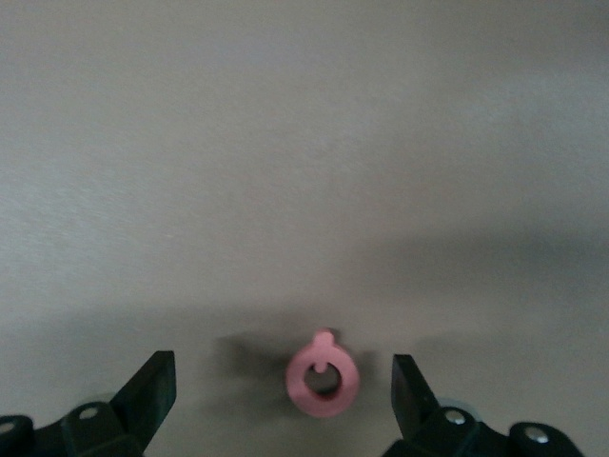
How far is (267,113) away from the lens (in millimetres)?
172

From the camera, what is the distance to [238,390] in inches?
6.69

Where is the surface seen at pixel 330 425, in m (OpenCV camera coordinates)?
(0.011, 0.090, 0.171)

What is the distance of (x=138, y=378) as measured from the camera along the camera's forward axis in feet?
0.410

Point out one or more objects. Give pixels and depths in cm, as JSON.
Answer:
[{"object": "pink letter", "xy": [324, 380], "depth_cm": 17.1}]

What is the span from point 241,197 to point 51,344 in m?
0.110

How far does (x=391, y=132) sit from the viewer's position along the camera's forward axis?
17.3 cm

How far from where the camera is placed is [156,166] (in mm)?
170

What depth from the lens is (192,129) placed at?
17.0cm

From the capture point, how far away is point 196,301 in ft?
0.556

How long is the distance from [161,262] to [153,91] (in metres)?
0.079

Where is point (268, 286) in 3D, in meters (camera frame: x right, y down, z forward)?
(-0.018, 0.025, 0.171)

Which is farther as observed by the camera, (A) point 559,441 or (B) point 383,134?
(B) point 383,134

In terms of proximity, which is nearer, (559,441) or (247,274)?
(559,441)

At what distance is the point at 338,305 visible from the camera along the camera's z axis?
17.2 centimetres

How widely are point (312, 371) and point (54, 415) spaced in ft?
0.392

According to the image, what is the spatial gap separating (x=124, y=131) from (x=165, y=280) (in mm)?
71

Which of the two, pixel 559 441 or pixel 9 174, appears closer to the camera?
pixel 559 441
